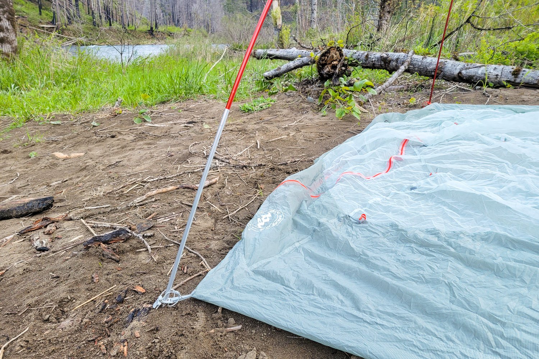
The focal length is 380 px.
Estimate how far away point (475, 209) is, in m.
0.81
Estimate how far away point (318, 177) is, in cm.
103.4
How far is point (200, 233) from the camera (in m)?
0.94
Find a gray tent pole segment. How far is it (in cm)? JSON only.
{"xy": [170, 291], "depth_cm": 73.3}
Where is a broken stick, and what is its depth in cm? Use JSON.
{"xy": [174, 189], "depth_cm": 112.9}
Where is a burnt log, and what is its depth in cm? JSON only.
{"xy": [109, 237], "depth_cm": 89.6}
